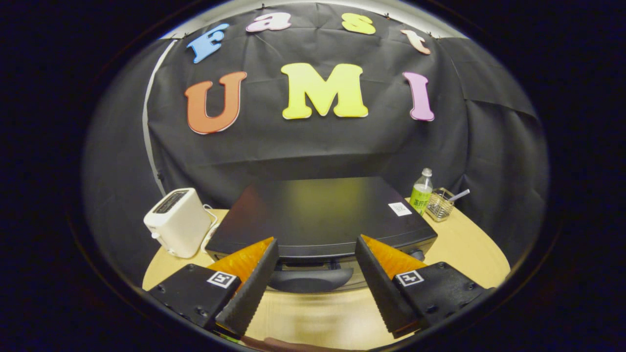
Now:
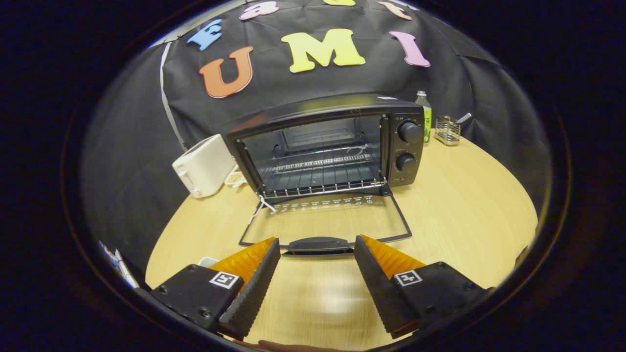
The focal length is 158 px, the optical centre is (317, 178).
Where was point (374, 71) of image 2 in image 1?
[375, 128]
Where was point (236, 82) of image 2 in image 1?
[221, 118]
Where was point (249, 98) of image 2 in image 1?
[232, 141]
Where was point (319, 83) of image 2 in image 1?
[312, 136]
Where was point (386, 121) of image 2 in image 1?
hidden
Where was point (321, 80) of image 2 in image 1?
[314, 133]
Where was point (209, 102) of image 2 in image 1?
[189, 135]
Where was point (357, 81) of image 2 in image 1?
[354, 139]
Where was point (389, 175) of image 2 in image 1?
hidden
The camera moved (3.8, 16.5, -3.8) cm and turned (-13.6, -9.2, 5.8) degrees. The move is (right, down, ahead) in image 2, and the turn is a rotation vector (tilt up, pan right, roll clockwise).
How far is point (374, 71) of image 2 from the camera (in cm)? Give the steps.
Match in image 1: (375, 128)
Lens distortion: too large to triangulate
Depth by eye: about 53.4 cm
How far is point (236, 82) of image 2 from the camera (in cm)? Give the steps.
Match in image 1: (221, 118)
Lens distortion: too large to triangulate
Depth by eye: about 55.9 cm
